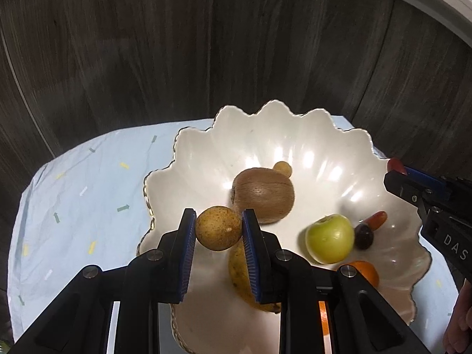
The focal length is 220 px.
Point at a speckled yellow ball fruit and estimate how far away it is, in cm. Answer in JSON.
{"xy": [217, 228], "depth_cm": 10.6}
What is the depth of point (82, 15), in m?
0.232
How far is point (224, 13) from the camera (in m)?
0.416
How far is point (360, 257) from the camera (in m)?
0.179
